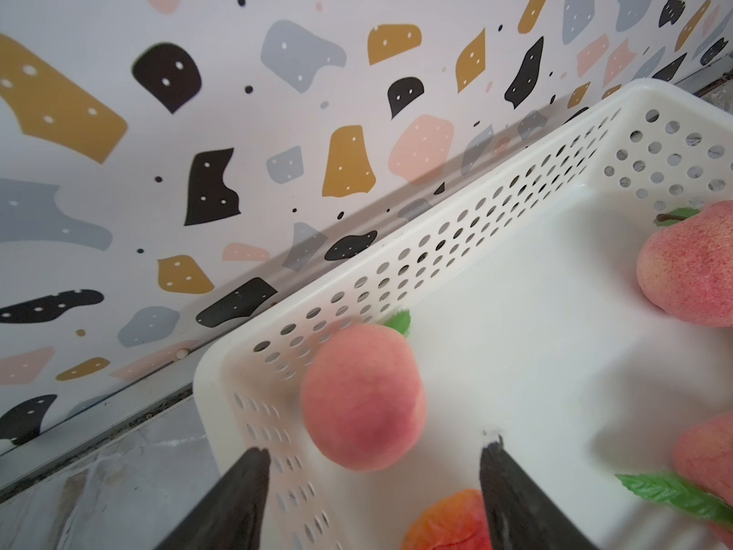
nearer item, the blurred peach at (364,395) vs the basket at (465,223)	blurred peach
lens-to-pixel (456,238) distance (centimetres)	20.0
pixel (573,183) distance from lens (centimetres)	26.1
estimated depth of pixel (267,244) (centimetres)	21.1
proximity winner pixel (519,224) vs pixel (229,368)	pixel (229,368)
